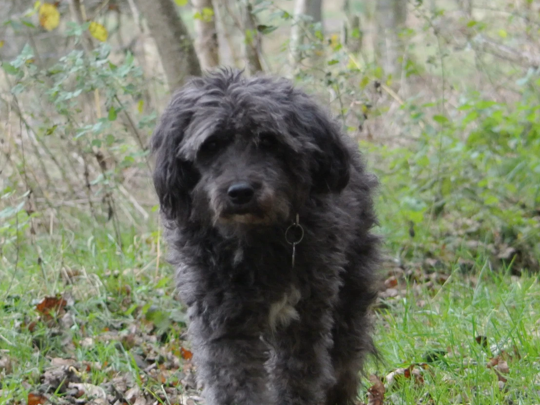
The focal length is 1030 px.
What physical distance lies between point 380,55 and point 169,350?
18.1ft

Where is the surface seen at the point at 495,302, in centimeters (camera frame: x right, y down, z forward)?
(122, 54, 571)

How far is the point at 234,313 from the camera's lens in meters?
3.96

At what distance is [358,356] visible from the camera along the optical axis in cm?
446

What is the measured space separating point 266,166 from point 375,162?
4290mm

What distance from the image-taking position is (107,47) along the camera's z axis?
634 cm

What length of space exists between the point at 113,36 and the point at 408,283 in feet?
19.6

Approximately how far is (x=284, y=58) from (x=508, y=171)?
215 centimetres

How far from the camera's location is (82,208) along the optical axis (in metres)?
7.09

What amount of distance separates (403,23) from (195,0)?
22.6ft

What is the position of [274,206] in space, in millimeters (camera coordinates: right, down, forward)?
(16, 16, 3869)

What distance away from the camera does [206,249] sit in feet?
13.4

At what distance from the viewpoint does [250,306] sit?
399cm

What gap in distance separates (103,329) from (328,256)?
6.57 ft

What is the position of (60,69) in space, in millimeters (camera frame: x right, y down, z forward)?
(-1315, -836, 6414)

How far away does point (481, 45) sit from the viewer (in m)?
9.24

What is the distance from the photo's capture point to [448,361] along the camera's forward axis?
4787mm

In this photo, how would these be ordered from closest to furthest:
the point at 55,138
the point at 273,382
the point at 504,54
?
the point at 273,382 < the point at 55,138 < the point at 504,54

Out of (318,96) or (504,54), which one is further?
(504,54)

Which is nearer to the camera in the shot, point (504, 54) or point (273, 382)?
point (273, 382)

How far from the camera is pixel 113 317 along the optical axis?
19.2 feet

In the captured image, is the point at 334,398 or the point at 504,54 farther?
the point at 504,54

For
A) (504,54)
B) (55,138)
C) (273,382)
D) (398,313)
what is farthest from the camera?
(504,54)
